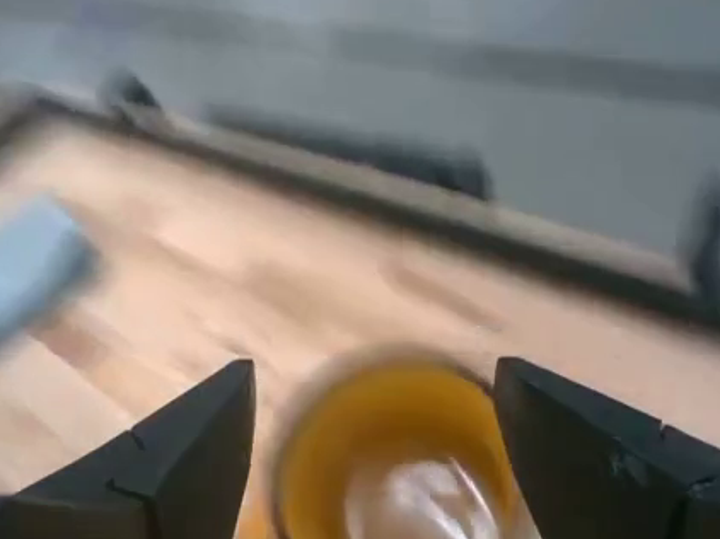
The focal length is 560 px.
Is the gap between the fingertips and the yellow mug seen at (398,468) smaller than 30 cm?
Yes.
